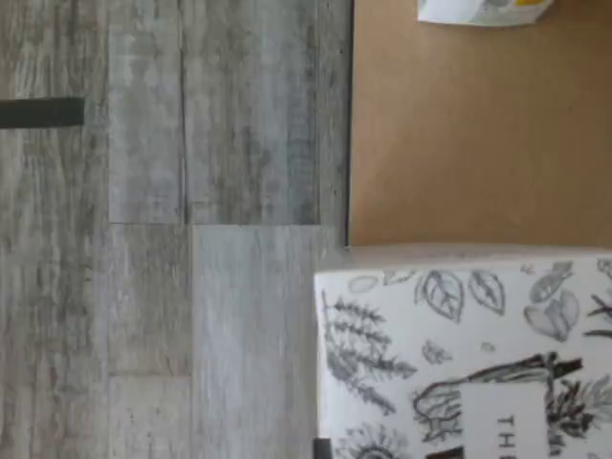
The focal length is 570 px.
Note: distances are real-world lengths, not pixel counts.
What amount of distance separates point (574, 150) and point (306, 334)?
0.189 m

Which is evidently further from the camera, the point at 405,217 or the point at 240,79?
the point at 240,79

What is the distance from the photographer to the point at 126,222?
0.370m

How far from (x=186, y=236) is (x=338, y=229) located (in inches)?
3.85

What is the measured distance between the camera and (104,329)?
1.219 ft

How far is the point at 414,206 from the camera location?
0.962 feet

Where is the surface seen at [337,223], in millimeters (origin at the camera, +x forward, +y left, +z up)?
(369, -15, 11)

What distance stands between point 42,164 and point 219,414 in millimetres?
196

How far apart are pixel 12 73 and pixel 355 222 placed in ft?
0.813

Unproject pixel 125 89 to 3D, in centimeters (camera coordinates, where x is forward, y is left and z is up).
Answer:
(37.0, 12.0, 9.6)

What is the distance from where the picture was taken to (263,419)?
1.216 feet

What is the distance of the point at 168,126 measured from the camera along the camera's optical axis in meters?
0.369

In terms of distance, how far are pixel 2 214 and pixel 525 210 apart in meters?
0.318

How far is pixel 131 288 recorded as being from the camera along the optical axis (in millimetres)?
371

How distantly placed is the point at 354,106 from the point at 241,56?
0.360 ft

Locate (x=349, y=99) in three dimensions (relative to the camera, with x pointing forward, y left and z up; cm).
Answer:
(36.7, -2.2, 8.9)

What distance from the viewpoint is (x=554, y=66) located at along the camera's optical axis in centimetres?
29.0

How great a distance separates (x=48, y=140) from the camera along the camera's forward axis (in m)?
0.372

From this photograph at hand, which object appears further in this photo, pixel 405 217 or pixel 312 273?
pixel 312 273

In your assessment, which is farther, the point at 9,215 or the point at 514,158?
the point at 9,215

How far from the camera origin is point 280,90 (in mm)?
368
